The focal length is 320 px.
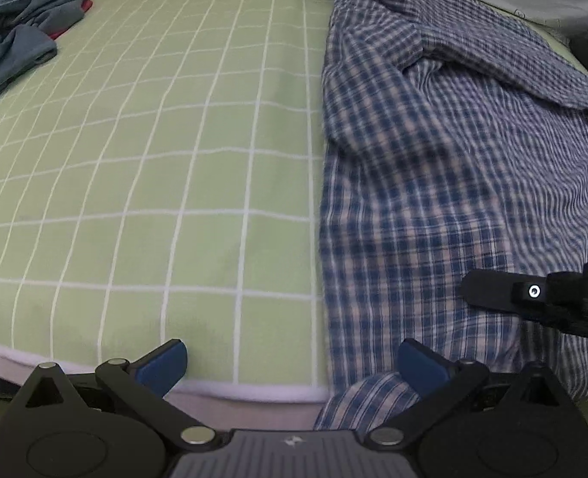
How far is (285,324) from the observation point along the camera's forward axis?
0.172 meters

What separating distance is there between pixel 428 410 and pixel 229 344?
121 millimetres

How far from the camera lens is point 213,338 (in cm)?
16.5

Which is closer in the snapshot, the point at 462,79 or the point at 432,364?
the point at 432,364

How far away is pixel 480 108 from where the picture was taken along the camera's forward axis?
0.256 meters

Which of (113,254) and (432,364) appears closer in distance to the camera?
(432,364)

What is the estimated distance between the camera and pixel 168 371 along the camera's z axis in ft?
0.374

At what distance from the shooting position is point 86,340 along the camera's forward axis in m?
0.157

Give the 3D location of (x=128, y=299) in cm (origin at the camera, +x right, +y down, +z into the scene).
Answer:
(-9.8, 3.4, 17.1)

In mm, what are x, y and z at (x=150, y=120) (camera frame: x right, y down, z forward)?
(-116, -99, 235)

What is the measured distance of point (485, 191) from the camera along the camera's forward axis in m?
0.178

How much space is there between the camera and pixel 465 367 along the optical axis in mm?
86

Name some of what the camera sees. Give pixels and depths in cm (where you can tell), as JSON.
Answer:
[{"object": "green sheet", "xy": [143, 168], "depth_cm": 21.2}, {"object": "teal garment", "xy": [6, 47]}]

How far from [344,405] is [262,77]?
10.27 inches

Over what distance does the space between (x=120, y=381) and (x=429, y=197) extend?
186 mm

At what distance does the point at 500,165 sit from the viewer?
227mm

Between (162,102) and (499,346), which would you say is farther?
(162,102)

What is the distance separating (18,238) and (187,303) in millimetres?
158
